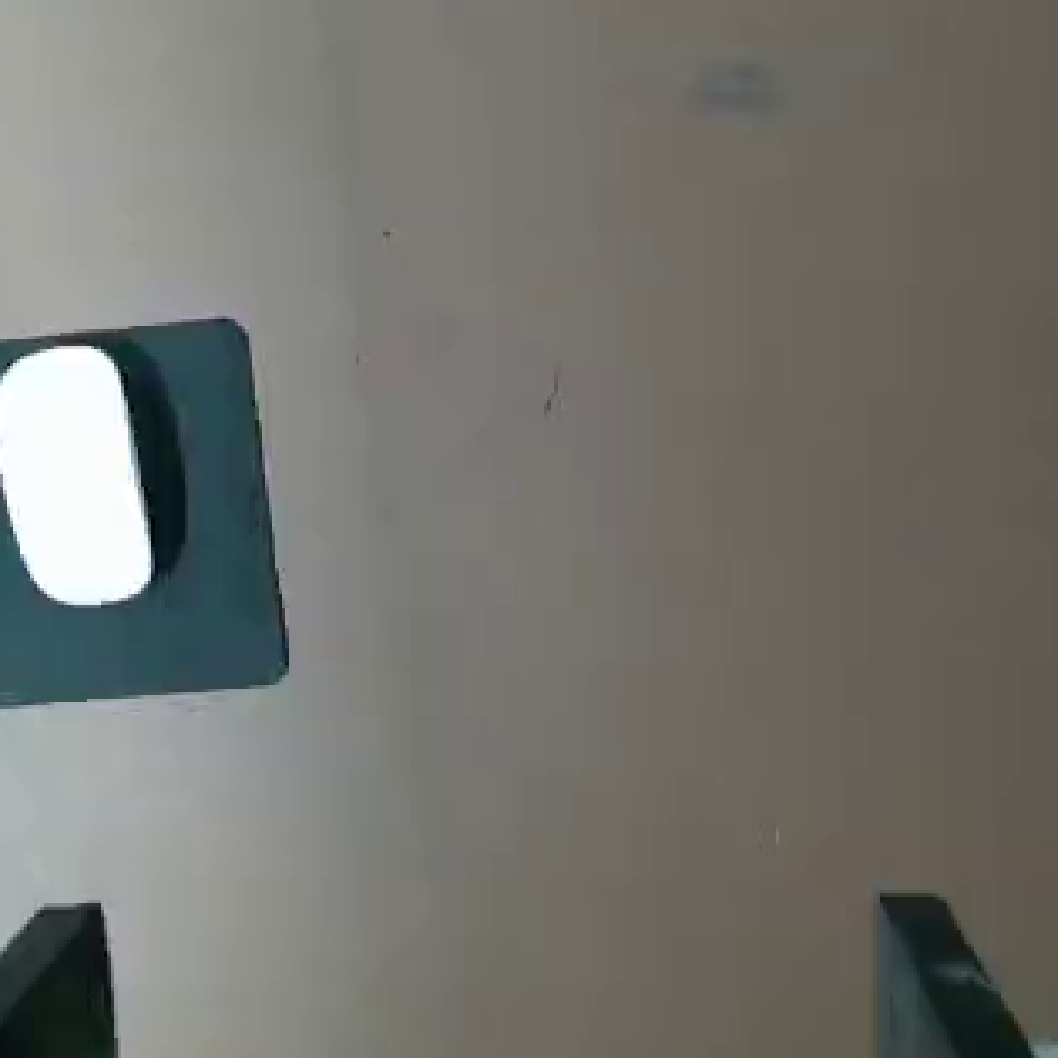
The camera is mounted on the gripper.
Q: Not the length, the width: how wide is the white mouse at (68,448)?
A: 6.0 centimetres
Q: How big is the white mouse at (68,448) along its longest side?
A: 11.3 centimetres
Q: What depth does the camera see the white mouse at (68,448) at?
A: 56.4 centimetres
